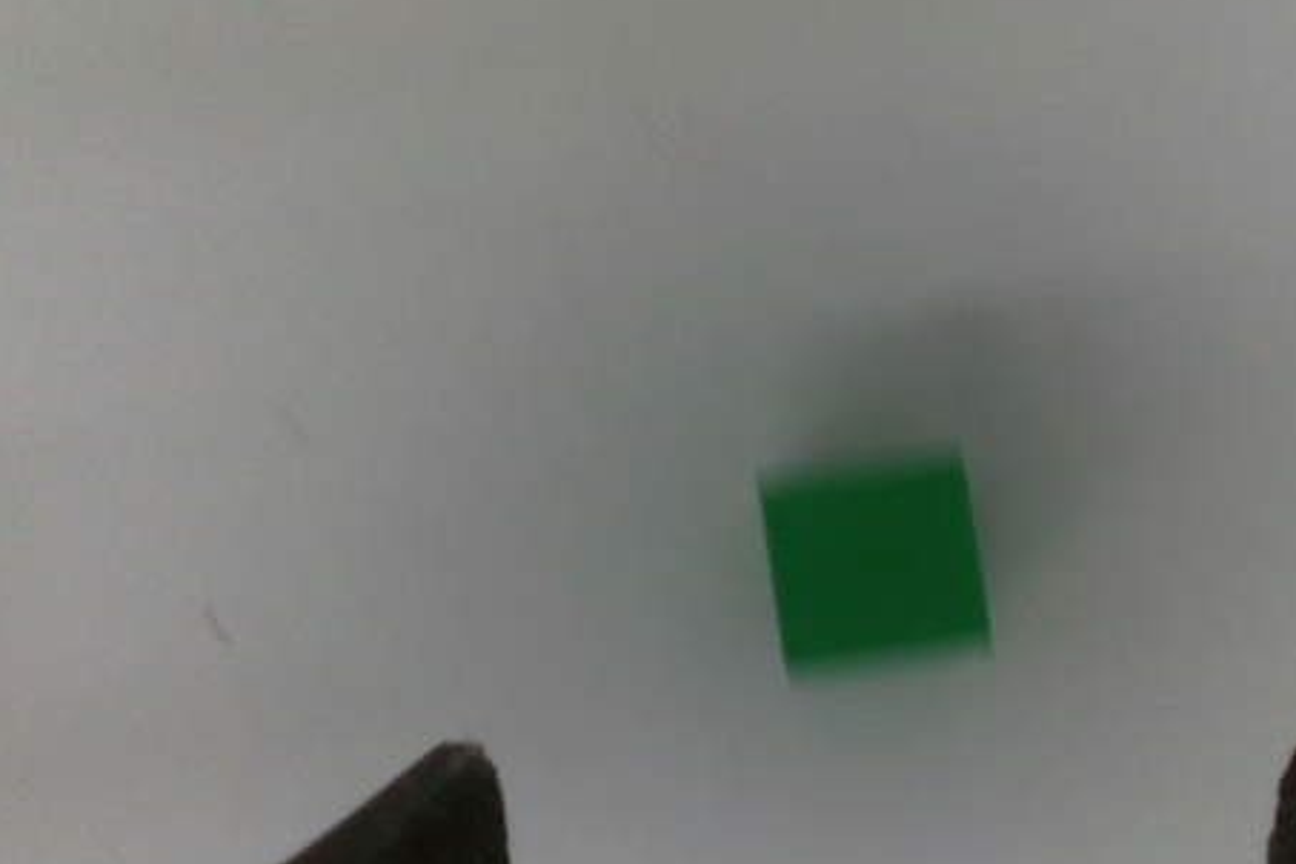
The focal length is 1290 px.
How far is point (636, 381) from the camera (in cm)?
35.2
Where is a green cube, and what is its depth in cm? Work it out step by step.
Position in the image: (874, 565)
Endpoints: (769, 579), (975, 545)
Apparent span = sqrt((975 - 769)**2 + (579 - 545)**2) = 209 px
Physical span ~ 4.8 cm
Distance from the camera = focal length * physical span / apparent span = 1290 * 4.8 / 209 = 29.6 cm
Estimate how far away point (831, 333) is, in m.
0.352
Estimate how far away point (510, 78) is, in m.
0.360
